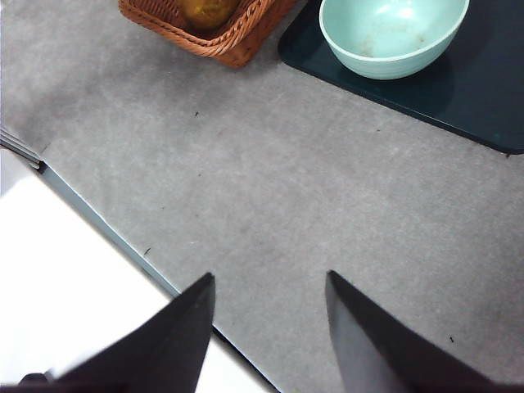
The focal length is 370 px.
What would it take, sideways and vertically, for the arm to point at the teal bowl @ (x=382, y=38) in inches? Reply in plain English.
I'd say 4.4 in to the right and 3.3 in up.
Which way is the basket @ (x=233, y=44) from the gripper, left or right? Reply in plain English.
It's left for the basket.
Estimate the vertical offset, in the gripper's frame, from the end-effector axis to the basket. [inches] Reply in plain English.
Looks like 3.1 in up.
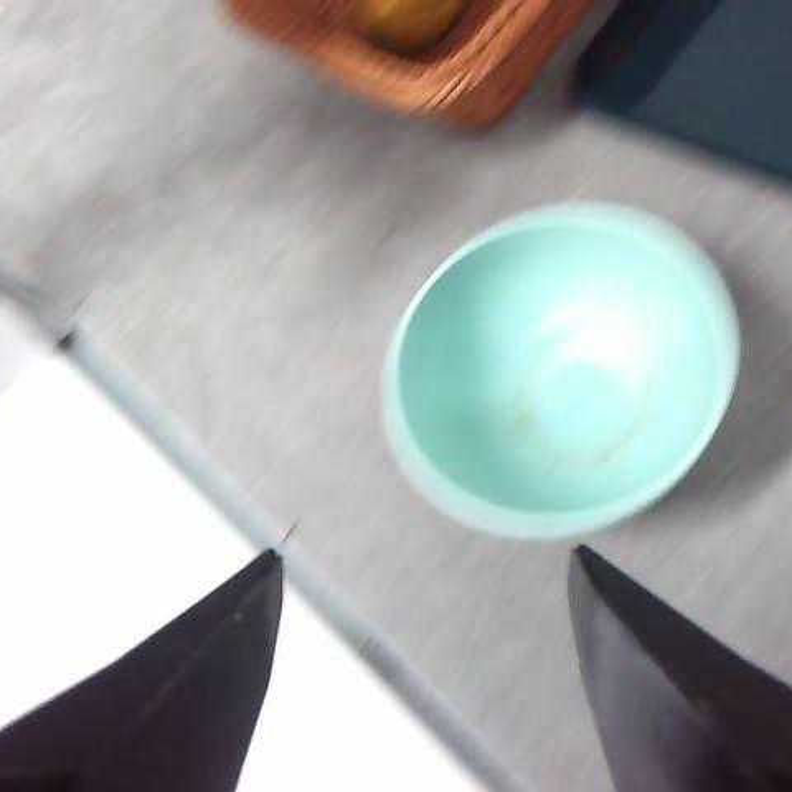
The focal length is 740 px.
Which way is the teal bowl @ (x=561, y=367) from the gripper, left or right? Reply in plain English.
It's right for the teal bowl.
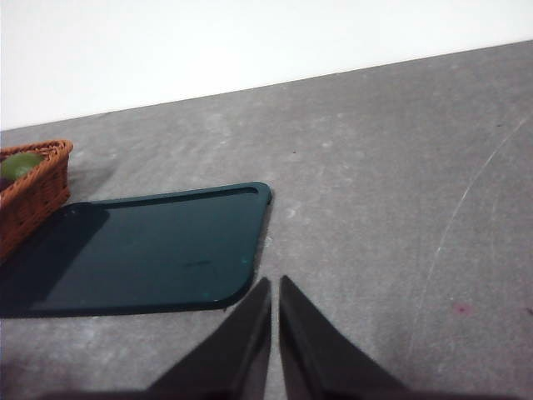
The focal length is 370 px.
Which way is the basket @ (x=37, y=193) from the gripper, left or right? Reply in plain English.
It's left for the basket.
